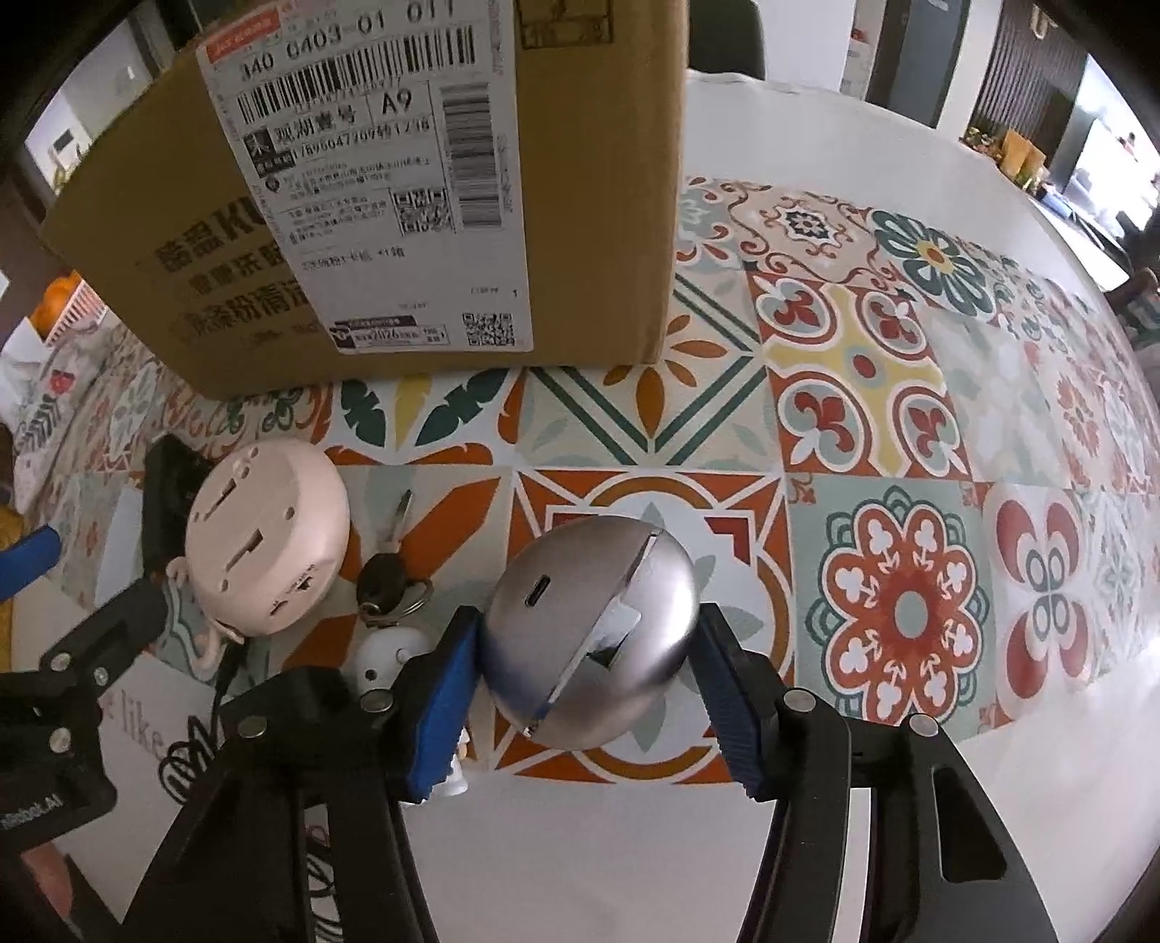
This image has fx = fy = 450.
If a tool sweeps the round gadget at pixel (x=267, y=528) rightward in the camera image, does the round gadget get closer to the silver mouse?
Yes
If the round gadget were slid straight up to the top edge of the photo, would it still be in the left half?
Yes
